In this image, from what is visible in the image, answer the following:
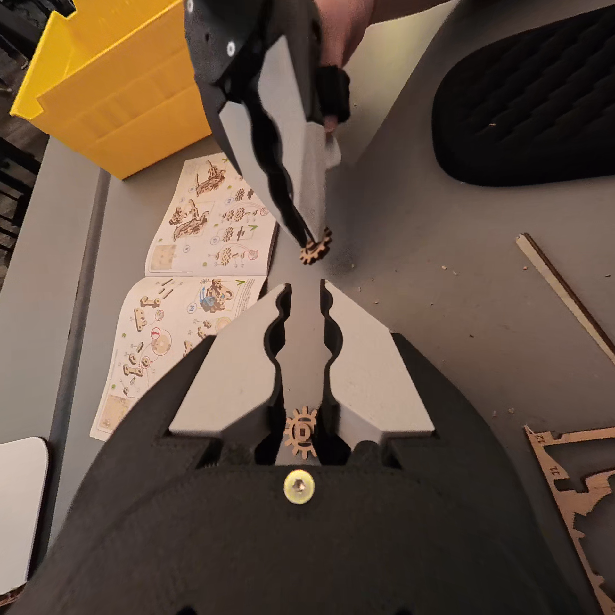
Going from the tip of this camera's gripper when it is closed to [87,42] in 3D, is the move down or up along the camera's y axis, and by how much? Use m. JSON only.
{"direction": "up", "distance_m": 0.344}

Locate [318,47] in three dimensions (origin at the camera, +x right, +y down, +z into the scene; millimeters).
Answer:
(5, -129, 128)

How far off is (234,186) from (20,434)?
32.3 cm

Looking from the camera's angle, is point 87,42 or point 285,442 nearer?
point 285,442

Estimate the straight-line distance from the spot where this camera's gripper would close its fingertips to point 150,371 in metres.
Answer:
0.166

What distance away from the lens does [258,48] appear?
0.453ft

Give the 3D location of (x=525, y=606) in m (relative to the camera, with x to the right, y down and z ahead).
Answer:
(0.032, 0.043, 0.037)

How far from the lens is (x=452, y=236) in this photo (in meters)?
0.179

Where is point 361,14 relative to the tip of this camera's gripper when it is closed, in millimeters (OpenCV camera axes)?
(36, -179, 17)

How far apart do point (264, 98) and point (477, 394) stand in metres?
0.206

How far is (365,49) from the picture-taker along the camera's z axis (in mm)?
271

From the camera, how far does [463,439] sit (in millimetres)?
62

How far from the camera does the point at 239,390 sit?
74mm

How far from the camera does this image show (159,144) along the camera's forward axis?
0.307 metres

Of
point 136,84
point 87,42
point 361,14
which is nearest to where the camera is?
point 361,14

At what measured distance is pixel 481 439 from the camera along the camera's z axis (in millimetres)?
62

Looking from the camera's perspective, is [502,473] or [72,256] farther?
[72,256]

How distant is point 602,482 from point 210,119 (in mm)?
294

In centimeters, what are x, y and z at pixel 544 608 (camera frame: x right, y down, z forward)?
(3.4, 4.4, 3.7)

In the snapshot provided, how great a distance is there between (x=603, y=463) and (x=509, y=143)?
0.185 meters

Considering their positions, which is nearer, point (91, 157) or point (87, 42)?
point (91, 157)

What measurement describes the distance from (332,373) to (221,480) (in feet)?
0.132

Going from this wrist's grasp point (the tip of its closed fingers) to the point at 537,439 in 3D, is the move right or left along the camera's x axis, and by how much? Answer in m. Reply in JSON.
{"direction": "right", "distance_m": 0.113}

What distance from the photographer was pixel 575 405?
0.430 ft

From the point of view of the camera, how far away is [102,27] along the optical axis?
0.340m

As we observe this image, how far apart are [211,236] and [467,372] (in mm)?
235

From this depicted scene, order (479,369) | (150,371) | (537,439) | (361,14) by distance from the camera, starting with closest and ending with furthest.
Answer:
(537,439)
(479,369)
(361,14)
(150,371)
